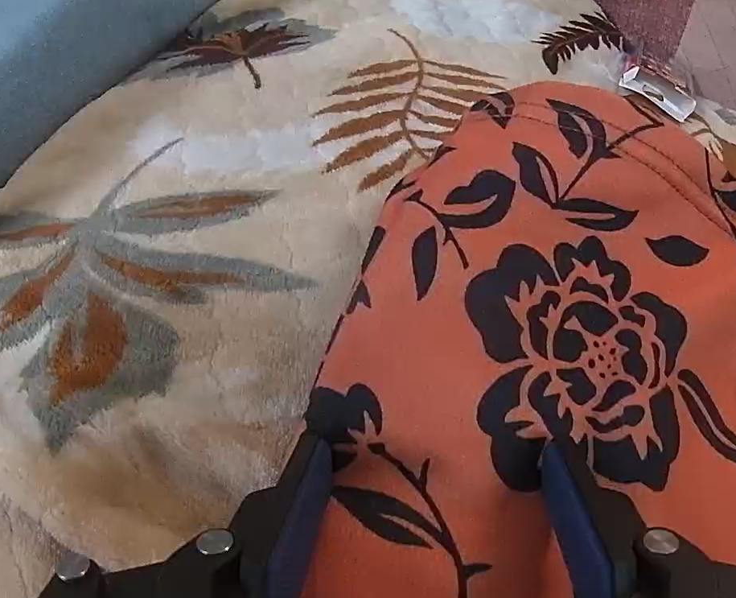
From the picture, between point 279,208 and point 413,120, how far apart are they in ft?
0.301

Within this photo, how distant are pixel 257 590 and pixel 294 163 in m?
0.177

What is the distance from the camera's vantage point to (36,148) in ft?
0.654

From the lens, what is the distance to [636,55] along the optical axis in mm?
323

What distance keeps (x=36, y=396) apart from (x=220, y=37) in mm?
242

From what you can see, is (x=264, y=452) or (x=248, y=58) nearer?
(x=264, y=452)

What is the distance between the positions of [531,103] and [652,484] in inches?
4.88

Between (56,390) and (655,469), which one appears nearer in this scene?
(655,469)

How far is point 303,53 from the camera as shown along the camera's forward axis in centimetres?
27.2

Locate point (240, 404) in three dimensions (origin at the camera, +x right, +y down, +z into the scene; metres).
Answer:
(-0.038, 0.030, 0.139)

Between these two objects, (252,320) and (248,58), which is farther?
(248,58)

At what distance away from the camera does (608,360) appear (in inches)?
4.77

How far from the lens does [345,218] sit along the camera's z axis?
7.51 inches

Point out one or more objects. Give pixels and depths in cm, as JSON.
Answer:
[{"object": "cream leaf-patterned blanket", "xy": [113, 251], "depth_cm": 17.3}]

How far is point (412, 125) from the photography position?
235mm

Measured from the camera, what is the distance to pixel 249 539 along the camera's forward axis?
3.02 inches

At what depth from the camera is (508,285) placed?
12.6 centimetres

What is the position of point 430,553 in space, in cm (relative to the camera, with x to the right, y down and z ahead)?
(1.3, 5.7, 9.9)
